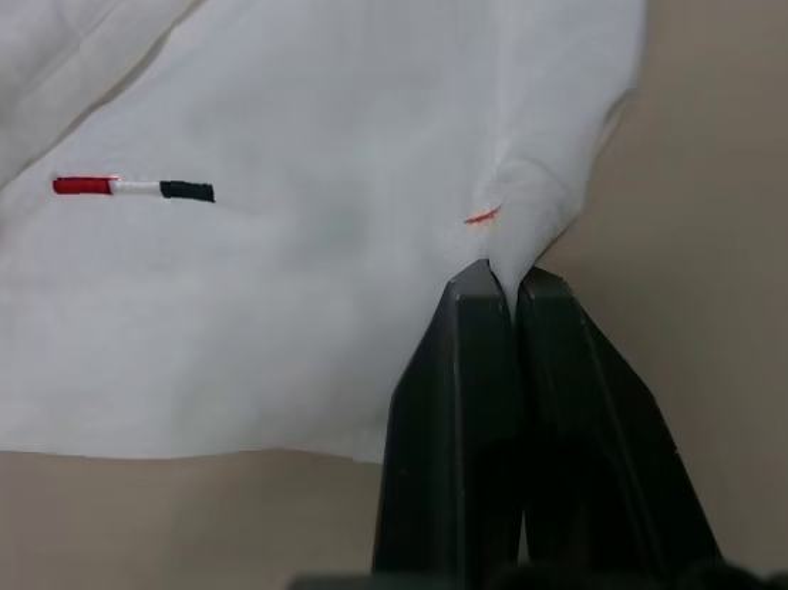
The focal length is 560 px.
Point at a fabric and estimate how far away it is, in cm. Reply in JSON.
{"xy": [397, 74], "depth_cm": 11.1}
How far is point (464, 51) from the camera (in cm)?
11.0
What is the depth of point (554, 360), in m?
0.066
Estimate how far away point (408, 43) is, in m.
0.113
